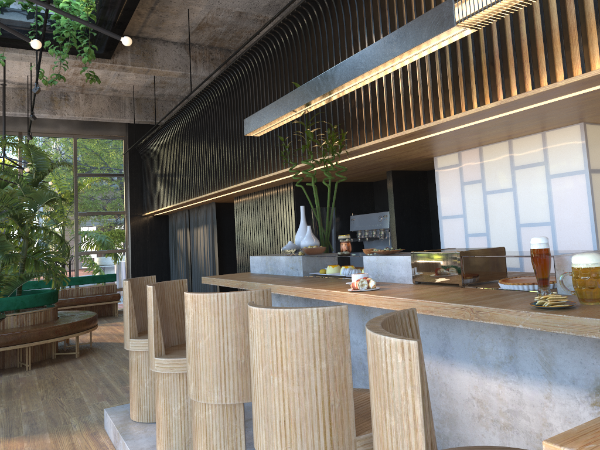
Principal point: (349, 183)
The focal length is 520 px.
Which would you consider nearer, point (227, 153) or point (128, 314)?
point (128, 314)

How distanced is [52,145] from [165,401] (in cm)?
945

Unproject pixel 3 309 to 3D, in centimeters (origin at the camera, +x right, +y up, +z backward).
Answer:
(-421, -153, -633)

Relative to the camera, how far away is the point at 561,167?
153 inches

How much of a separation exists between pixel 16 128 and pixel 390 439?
11459mm

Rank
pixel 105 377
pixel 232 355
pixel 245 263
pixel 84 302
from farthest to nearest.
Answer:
pixel 84 302
pixel 245 263
pixel 105 377
pixel 232 355

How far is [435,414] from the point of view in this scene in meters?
2.65

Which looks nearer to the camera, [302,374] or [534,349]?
[302,374]

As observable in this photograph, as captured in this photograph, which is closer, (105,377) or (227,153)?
(105,377)

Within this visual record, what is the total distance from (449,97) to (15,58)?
6.33 m

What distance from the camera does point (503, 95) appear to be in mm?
3028

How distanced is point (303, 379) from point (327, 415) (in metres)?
0.13

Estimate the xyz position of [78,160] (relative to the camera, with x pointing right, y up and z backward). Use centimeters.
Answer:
(-568, 47, -1089)

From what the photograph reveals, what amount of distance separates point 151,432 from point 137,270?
27.4ft

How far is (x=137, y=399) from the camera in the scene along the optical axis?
141 inches

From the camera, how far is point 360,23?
4297 mm

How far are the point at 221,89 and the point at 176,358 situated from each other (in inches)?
186

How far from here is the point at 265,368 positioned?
169 centimetres

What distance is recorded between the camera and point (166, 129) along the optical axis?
370 inches

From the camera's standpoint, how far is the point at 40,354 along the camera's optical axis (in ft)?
21.7

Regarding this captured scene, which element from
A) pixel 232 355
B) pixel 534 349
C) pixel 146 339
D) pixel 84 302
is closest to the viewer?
pixel 534 349

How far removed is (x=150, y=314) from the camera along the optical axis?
3.01m

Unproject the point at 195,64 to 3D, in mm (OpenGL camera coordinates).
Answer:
(-2408, 1859, -8112)
